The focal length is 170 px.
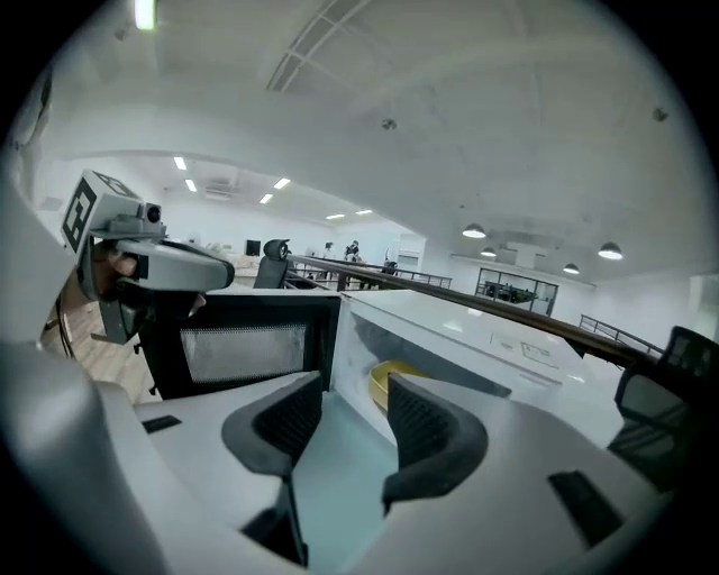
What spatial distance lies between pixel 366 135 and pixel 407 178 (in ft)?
4.263

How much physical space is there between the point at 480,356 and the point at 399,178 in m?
3.907

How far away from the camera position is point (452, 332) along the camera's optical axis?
0.646 ft

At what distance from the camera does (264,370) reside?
28.6 centimetres

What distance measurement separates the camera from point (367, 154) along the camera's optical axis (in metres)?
2.564

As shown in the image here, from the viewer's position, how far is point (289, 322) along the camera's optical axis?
11.25 inches

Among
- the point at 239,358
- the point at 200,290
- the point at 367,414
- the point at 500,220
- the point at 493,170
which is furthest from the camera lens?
the point at 500,220

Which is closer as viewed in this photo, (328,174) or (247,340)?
(247,340)

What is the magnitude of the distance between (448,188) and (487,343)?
469.5 cm

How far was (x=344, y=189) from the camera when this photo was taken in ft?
9.091

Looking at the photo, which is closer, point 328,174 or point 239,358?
point 239,358

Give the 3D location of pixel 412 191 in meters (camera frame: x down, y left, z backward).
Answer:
(-2.262, -1.268, -3.501)

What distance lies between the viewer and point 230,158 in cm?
161.3

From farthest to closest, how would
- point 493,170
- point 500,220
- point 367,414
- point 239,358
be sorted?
point 500,220
point 493,170
point 367,414
point 239,358

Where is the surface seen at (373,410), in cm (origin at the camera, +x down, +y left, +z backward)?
(24.3, -3.1, -29.6)

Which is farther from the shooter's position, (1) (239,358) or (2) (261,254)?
(2) (261,254)

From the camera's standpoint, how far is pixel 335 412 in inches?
12.42

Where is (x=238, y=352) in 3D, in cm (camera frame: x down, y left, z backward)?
(10.9, 20.7, -25.0)

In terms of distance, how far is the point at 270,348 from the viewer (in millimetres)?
283

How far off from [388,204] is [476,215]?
3.024m

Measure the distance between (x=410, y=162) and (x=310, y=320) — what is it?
4.049 meters

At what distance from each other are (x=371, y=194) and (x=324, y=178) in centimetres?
102.0

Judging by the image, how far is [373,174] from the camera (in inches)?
112.26
